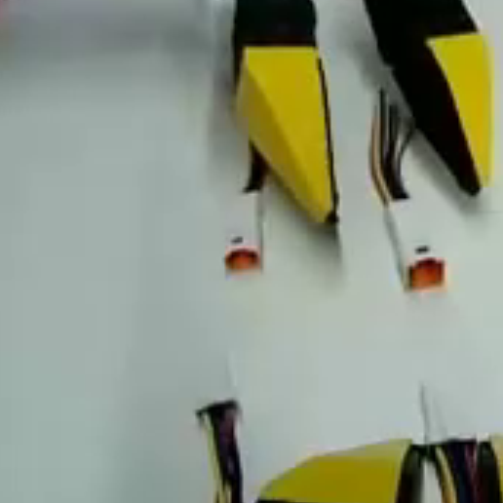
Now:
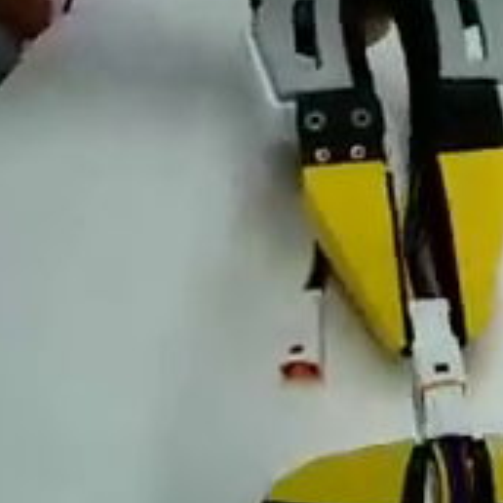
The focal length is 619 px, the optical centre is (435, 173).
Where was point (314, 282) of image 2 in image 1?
[252, 184]
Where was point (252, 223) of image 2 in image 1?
[197, 150]
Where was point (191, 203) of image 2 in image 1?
[140, 140]
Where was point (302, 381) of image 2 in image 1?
[250, 273]
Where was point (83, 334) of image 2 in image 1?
[48, 261]
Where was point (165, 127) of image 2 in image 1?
[111, 81]
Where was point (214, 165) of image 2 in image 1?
[159, 107]
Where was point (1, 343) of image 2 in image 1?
out of view
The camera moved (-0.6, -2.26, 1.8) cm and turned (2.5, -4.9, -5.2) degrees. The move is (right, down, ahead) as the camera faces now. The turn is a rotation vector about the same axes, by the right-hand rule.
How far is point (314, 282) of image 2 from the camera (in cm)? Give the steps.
Match in image 1: (252, 184)
Lens distortion: too large to triangulate
Depth by eye ~ 17.6 cm
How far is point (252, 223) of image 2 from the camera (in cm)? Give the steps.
Match in image 1: (197, 150)
Lens distortion: too large to triangulate
Depth by eye ~ 19.9 cm
